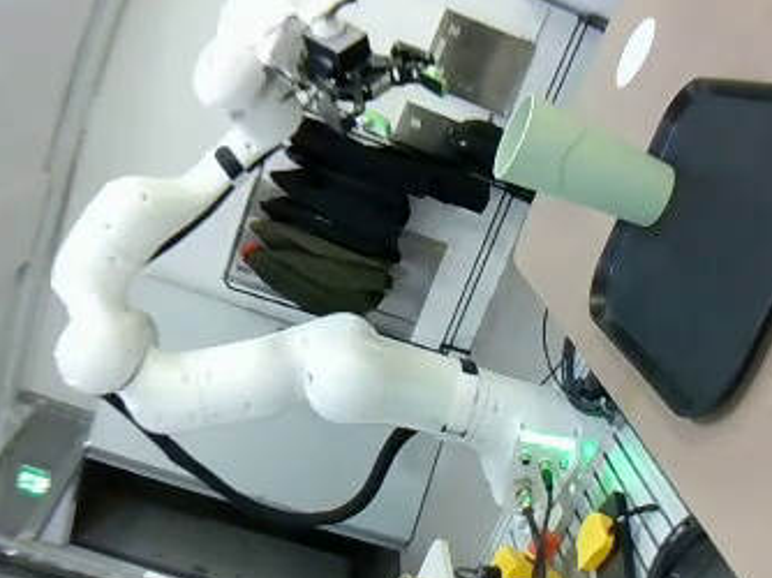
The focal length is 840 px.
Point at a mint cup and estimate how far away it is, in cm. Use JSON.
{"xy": [565, 156], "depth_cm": 72.5}
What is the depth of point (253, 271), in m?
4.30
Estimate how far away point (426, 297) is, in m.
4.59
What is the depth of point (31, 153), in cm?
362.4
